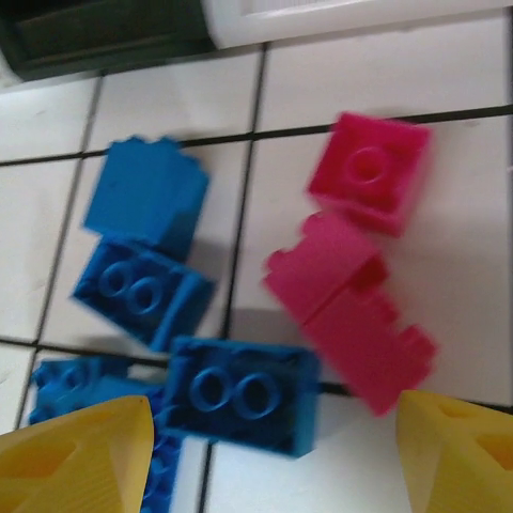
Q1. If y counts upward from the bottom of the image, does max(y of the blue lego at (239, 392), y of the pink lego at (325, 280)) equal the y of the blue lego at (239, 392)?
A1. no

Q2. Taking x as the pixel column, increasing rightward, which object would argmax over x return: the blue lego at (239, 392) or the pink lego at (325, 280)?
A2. the pink lego

